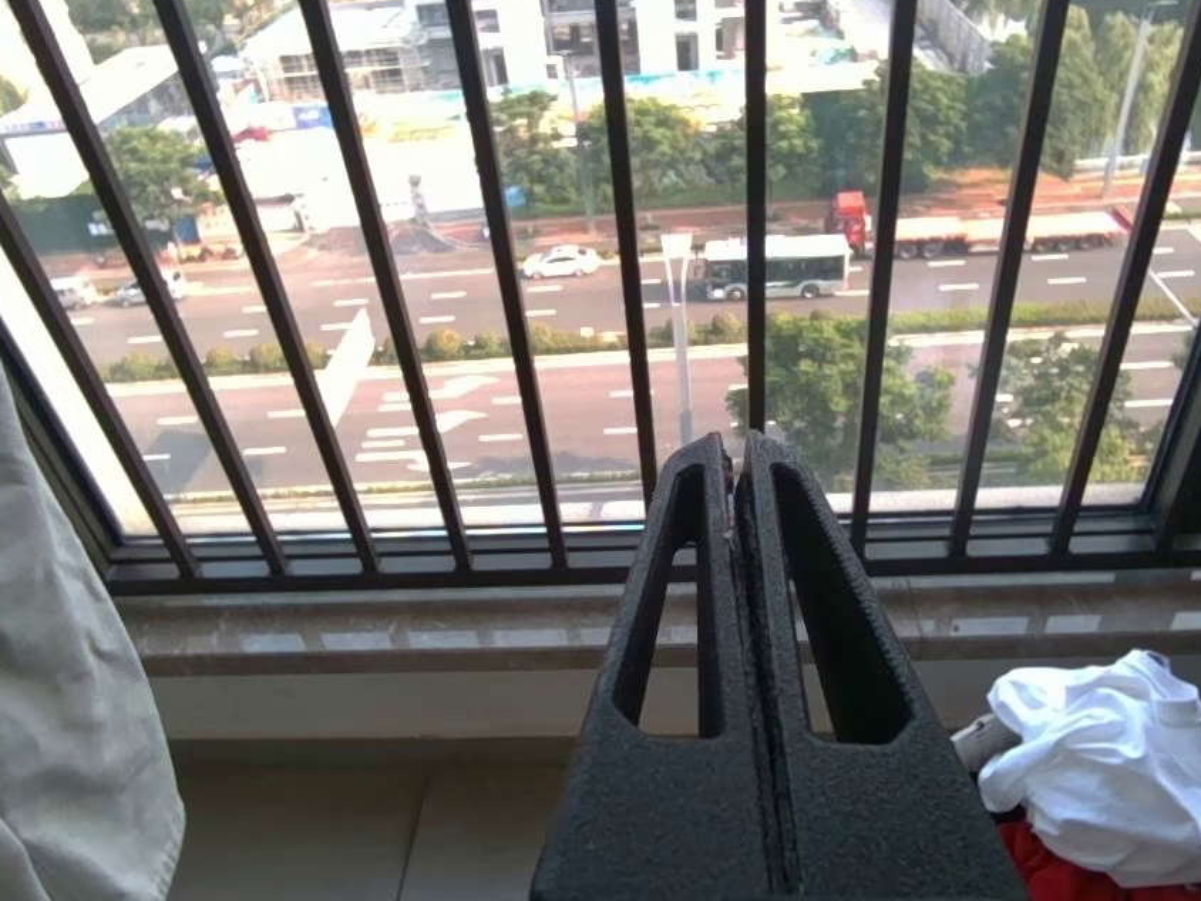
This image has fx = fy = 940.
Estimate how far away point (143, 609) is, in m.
1.261
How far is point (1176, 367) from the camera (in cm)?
103.9
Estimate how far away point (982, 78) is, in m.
0.815
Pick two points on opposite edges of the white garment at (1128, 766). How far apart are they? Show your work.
True size ≈ 21.9 cm
Edge pixels: (1120, 659), (1139, 886)
Size in the image = sqrt((1139 - 1120)^2 + (886 - 659)^2) = 228 px
